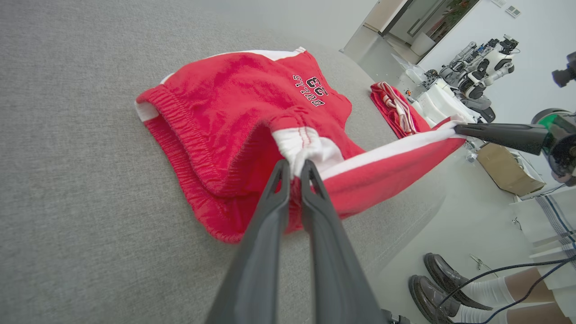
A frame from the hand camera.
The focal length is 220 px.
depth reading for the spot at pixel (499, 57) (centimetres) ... 206.7
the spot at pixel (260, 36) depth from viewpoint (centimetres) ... 37.9
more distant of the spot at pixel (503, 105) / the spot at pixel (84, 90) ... spot at pixel (503, 105)
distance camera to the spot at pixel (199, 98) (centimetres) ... 18.2
